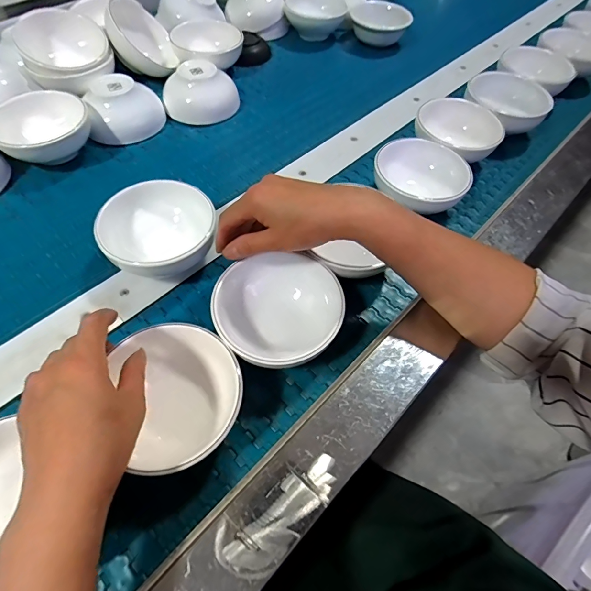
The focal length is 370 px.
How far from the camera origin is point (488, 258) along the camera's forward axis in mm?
302

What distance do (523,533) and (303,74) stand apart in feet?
2.875

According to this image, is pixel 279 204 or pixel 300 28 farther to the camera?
pixel 300 28

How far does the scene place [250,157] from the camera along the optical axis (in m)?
0.516

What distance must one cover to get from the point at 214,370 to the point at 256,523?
0.122 metres

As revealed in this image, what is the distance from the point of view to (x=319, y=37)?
69.6cm

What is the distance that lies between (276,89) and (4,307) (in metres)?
0.488

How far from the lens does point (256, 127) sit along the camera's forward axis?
552mm

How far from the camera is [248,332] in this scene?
1.142 feet

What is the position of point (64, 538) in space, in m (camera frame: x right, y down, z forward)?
(-0.116, 0.122, 0.186)

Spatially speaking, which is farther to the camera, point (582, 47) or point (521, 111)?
point (582, 47)

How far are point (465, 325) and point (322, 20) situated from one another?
63.7 centimetres

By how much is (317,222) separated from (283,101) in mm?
391

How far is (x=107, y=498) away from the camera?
0.205 m

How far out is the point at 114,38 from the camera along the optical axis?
0.535 metres

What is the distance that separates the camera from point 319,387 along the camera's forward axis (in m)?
0.344

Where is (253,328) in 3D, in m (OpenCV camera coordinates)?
(-0.040, 0.031, 0.352)

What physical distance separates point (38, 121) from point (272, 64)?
1.238 ft

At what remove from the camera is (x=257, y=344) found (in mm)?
345

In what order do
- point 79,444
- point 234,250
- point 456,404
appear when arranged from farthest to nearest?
point 456,404
point 234,250
point 79,444

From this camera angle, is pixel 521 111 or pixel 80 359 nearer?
pixel 80 359

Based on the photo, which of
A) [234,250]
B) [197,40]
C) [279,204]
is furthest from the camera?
[197,40]

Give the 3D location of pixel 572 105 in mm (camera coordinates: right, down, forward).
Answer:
(451, -310, 603)
